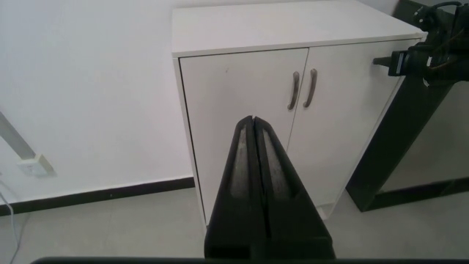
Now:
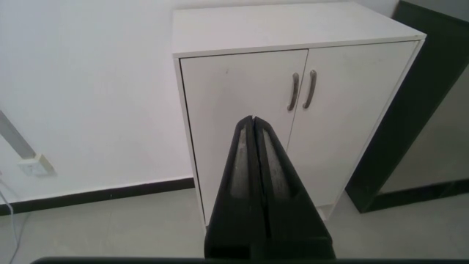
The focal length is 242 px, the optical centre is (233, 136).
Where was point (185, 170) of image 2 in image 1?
[184, 170]
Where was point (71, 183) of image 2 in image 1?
[71, 183]
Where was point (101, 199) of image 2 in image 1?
[101, 199]
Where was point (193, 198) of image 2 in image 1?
[193, 197]
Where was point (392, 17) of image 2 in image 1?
[392, 14]
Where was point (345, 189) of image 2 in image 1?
[346, 188]
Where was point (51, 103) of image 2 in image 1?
[50, 103]
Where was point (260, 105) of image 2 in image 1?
[260, 104]
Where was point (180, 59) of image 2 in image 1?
[180, 58]
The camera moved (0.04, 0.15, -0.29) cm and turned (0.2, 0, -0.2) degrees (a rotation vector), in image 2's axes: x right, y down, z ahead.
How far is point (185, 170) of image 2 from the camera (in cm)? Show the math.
In image 1: (184, 170)
Lens distortion: small
Corrected for the turn = (184, 170) rotated by (-0.2, 0, 0.2) degrees = (184, 171)
Disparity in x = 184 - 185 = -1 px, too small to triangulate
Depth ~ 104.0 cm
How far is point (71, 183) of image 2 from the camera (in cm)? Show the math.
In image 1: (71, 183)
Lens distortion: small
Corrected for the turn = (71, 183) rotated by (-0.2, 0, 0.2) degrees = (71, 183)
Disparity in x = 71 - 71 = 0 px, too small to triangulate
Depth ~ 96.9 cm
